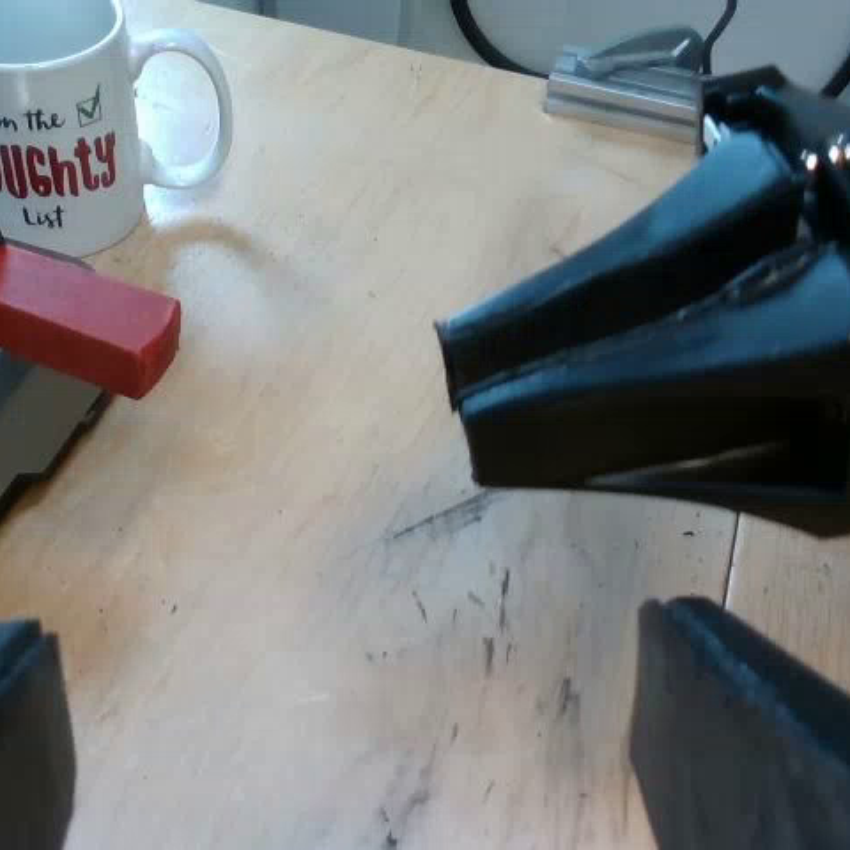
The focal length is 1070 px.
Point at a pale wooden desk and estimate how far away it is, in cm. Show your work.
Pixel: (273, 479)
Endpoints: (107, 413), (722, 578)
Apparent size = sqrt((722 - 107)^2 + (578 - 413)^2) = 637 px
Actual size: about 23.9 cm
Distance = focal length * actual size / apparent size = 1070 * 23.9 / 637 = 40.1 cm
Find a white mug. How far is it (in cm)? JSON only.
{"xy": [34, 124], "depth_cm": 43.5}
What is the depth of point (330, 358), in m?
0.45
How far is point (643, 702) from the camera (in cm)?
11.7
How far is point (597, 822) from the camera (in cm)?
32.4
